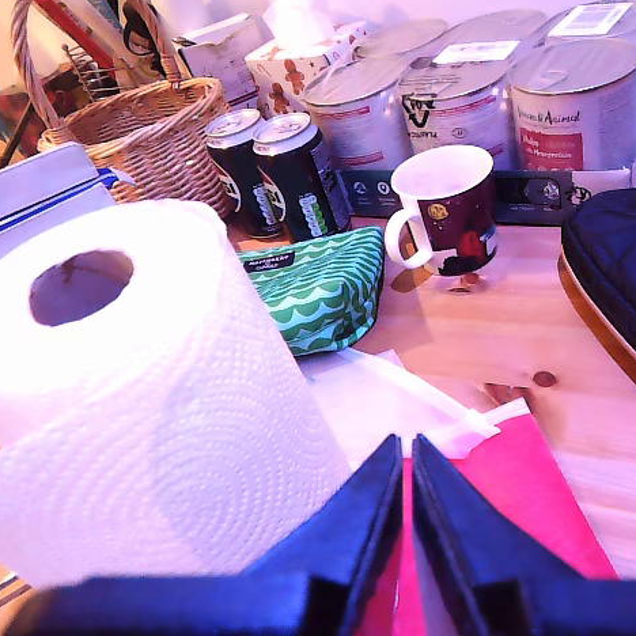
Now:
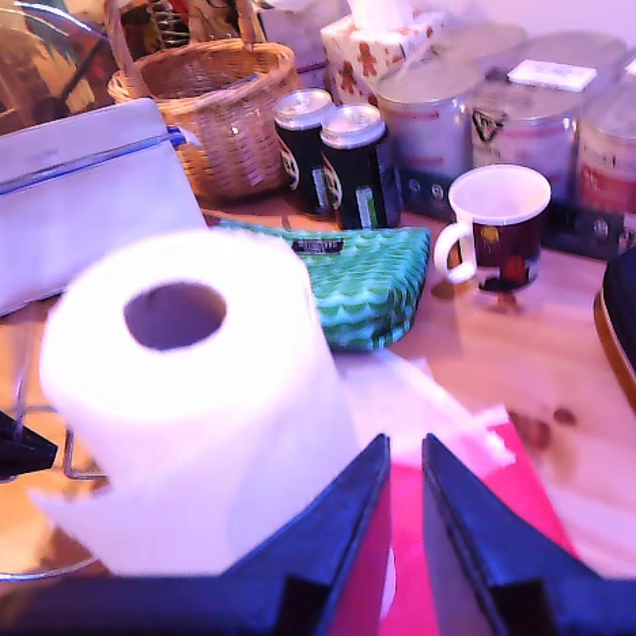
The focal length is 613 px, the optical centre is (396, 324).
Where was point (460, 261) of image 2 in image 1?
[415, 250]
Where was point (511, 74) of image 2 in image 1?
[436, 59]
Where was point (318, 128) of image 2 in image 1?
[250, 142]
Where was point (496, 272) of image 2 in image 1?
[453, 252]
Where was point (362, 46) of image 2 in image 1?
[287, 65]
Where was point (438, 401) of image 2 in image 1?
[411, 388]
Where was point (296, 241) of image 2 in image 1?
[247, 261]
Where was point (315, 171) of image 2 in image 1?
[256, 190]
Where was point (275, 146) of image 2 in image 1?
[213, 173]
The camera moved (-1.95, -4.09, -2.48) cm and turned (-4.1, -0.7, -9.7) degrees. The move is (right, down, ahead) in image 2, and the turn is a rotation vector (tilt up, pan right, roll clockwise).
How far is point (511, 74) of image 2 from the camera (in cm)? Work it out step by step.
Match in image 1: (436, 59)
Lens distortion: small
Corrected for the turn = (436, 59) rotated by (4.1, 0.7, 9.7) degrees = (494, 17)
Parallax in y = 17 - 74 = -57 px
Pixels from centre = 17 - 324 = -307 px
Depth = (focal length × move down - pixels from centre × move ahead) / parallax = (613 × (-4.09) - (-307) × (-2.48)) / (-57) = (-2507.17 - 761.36) / (-57) = -3268.53 / (-57) = 57.3 cm
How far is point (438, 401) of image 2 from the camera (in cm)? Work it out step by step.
Match in image 1: (411, 388)
Lens distortion: small
Corrected for the turn = (411, 388) rotated by (4.1, 0.7, 9.7) degrees = (411, 346)
Parallax in y = 346 - 401 = -55 px
Pixels from centre = 346 - 324 = 22 px
Depth = (focal length × move down - pixels from centre × move ahead) / parallax = (613 × (-4.09) - 22 × (-2.48)) / (-55) = (-2507.17 - (-54.56)) / (-55) = -2452.61 / (-55) = 44.6 cm
